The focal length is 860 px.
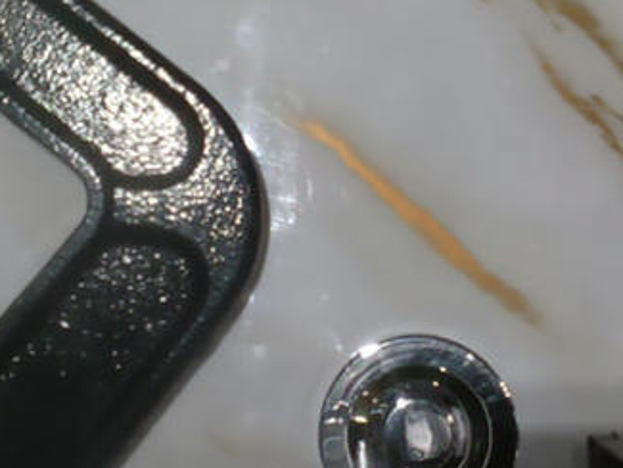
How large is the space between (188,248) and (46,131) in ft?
0.16

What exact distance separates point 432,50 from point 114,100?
0.297ft

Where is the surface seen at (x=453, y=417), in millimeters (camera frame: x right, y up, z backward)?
(39, -50, -234)

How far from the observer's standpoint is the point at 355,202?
9.74 inches

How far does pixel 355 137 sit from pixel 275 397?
78mm

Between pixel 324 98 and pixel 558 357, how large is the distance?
0.326 ft

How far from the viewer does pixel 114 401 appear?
234mm

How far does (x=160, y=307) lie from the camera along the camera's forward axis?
23.5 cm

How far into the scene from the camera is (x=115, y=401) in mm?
234

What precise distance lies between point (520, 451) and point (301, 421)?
0.203 feet

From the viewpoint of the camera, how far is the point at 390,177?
24.8 centimetres

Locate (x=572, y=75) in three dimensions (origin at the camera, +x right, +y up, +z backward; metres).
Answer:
(0.075, 0.045, -0.248)

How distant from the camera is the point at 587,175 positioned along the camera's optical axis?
0.24m

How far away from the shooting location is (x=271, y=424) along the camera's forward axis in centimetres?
24.3

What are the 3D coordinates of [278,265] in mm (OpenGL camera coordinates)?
(-9, -9, -247)

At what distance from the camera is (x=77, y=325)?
0.772 ft

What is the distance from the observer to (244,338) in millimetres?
245

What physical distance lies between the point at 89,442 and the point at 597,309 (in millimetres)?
145
